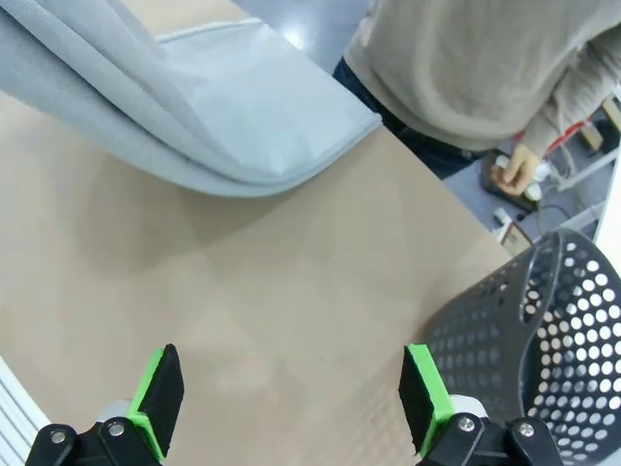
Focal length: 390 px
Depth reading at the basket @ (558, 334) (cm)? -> About 44.3 cm.
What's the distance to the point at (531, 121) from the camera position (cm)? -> About 57.8 cm.
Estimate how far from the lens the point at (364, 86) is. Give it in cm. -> About 65.9 cm.
